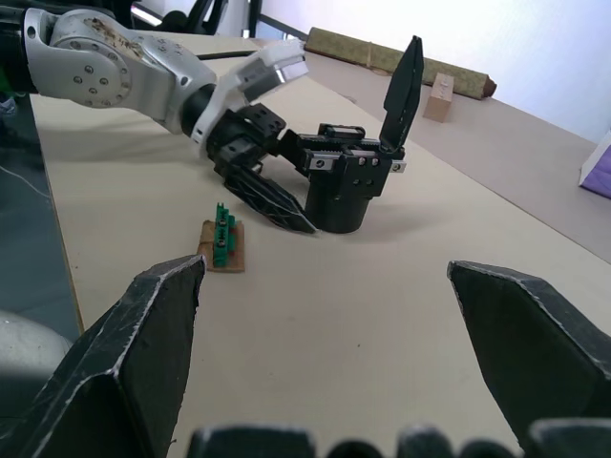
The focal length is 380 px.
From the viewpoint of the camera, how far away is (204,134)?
0.275 meters

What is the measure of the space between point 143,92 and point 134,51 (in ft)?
0.093

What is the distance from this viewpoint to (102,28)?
260mm

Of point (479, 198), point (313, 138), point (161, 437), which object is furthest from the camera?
point (479, 198)

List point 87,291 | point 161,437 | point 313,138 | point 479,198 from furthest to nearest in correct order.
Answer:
point 479,198, point 313,138, point 87,291, point 161,437

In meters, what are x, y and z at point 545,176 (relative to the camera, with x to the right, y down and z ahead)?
(0.292, -0.067, 0.462)

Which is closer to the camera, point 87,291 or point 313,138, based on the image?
point 87,291

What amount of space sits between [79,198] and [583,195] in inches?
20.20

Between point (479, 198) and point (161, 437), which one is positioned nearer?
point (161, 437)

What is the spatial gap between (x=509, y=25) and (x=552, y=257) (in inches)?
31.44

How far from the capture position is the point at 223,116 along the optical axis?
276 millimetres

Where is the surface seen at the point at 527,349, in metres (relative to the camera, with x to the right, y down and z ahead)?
(0.042, 0.023, 0.072)

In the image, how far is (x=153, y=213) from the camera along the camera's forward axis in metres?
0.262

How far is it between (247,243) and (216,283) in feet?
0.139

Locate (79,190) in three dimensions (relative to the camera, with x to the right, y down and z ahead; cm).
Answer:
(-16.4, -2.8, 26.6)

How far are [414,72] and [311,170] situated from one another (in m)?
0.086

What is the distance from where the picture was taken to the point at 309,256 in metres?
0.258

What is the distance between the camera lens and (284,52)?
25.1 centimetres

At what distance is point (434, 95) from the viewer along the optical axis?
0.555 meters

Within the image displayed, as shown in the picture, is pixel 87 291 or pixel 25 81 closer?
pixel 87 291

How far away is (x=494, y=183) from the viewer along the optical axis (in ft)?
1.361

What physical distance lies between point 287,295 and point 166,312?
0.507 ft

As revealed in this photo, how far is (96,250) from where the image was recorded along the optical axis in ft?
0.740
